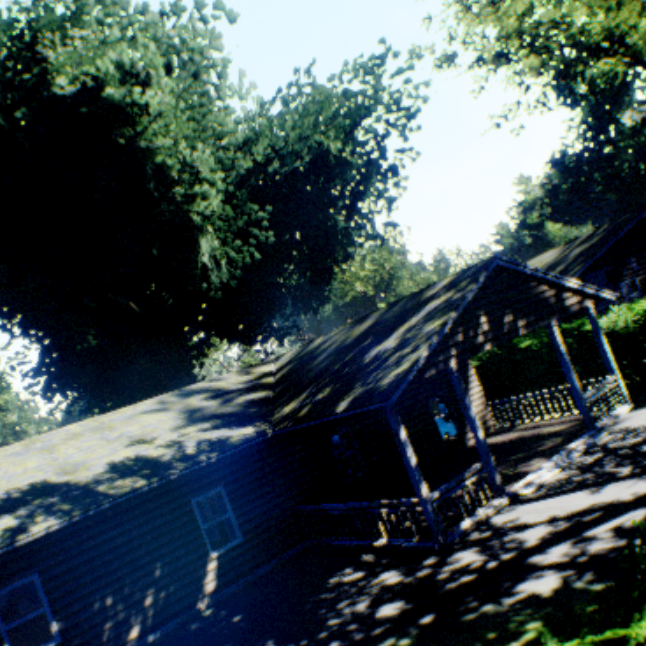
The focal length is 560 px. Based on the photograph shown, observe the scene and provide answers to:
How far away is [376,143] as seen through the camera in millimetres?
24750

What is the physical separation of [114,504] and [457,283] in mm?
10464

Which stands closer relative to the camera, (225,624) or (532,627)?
(532,627)

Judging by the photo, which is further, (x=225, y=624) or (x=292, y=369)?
(x=292, y=369)

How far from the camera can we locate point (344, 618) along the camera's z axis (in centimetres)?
1038

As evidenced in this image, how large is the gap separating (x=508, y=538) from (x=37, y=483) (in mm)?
10932

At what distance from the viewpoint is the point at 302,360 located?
1958 cm

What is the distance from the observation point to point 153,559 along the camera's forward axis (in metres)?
12.9

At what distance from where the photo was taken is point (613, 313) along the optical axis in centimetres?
2155

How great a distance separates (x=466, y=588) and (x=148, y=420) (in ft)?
35.3

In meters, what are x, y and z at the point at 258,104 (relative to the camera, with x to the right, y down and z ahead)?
(-2.88, -9.23, 24.91)

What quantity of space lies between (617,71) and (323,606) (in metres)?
29.6

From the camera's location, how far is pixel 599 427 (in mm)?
17244

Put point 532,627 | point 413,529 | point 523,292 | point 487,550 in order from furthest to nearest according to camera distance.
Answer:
1. point 523,292
2. point 413,529
3. point 487,550
4. point 532,627

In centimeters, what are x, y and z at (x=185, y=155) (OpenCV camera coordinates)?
(-494, -582, 2004)

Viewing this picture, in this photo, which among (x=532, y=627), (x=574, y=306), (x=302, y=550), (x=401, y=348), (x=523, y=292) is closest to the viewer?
(x=532, y=627)

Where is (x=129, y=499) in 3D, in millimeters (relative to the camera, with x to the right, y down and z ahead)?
(-4780, 4361, 13033)

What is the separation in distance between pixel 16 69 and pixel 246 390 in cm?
1506

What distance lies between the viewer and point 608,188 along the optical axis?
8212 centimetres

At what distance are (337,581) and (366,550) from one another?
1.67m

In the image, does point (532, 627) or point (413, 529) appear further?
point (413, 529)

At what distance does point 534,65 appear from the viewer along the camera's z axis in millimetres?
31974

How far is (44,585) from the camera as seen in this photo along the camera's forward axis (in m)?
11.3
